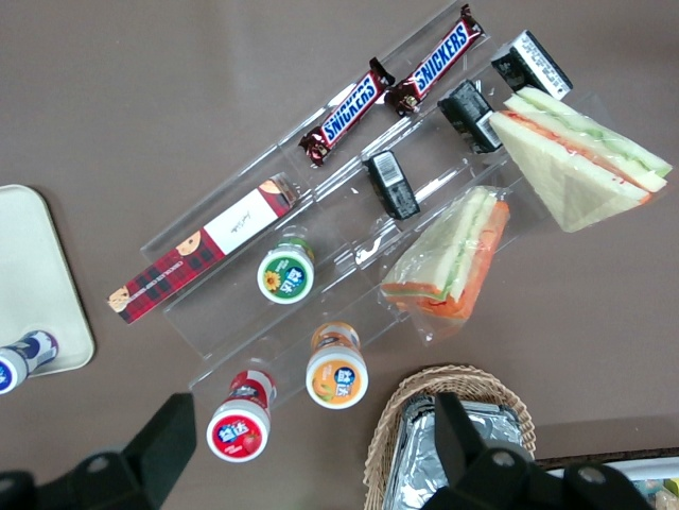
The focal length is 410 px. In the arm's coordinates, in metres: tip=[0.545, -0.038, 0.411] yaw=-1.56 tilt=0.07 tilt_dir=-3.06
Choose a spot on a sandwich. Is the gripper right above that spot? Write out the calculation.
Sandwich: at (590, 174)
Going straight down, the gripper lands at: (336, 235)
Offset right in the image ≈ 0.207 m
Offset up in the image ≈ 0.079 m
Image right, in the arm's axes = (cos(yaw), sin(yaw)) = (cos(-1.56), sin(-1.56)) = (0.011, -1.000)
Image up, in the arm's axes = (-sin(yaw), cos(yaw)) = (1.000, 0.011)
Move = offset right · image right + offset up · image up = 0.207 · (0.011, -1.000) + 0.079 · (1.000, 0.011) = (0.081, -0.206) m
Goal = tip + move = (0.545, -0.038) + (0.081, -0.206) = (0.626, -0.244) m
Length of the move = √(0.081² + (-0.206)²) = 0.221 m
Lined up (within 0.02 m)? 0.221 ≥ 0.02, so no
